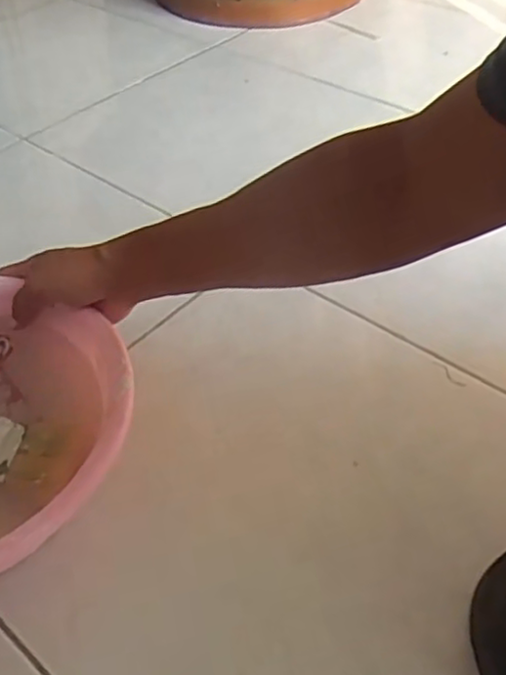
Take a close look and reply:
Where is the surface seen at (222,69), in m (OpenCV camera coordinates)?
(-0.049, -0.429, 1.063)

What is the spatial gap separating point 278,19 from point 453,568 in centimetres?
96.2

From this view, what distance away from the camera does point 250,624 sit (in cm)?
49.2

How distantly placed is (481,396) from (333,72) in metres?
0.673

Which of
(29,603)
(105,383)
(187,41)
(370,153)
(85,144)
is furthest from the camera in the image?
(187,41)

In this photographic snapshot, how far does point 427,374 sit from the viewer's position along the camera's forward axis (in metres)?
0.638

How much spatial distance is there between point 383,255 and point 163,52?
2.816 ft

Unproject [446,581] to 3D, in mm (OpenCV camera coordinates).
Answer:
(135, 168, 511)

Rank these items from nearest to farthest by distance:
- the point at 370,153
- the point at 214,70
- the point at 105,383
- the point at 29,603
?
the point at 370,153 → the point at 29,603 → the point at 105,383 → the point at 214,70

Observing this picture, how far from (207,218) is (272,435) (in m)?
0.200

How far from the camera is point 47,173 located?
86.5cm

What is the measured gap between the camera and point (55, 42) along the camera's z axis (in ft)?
3.834

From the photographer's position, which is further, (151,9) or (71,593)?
(151,9)

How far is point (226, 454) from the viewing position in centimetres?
58.5

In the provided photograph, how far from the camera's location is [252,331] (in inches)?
26.31

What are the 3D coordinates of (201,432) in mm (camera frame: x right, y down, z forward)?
(-44, 78, 597)

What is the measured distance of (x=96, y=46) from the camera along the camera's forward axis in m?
1.159

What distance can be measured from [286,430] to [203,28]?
86.9cm

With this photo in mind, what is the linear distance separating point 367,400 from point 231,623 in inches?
8.78

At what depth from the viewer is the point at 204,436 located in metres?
0.595

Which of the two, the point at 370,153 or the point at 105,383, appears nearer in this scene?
the point at 370,153

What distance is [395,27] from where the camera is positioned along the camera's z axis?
1170 mm

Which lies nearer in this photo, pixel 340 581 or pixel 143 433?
pixel 340 581
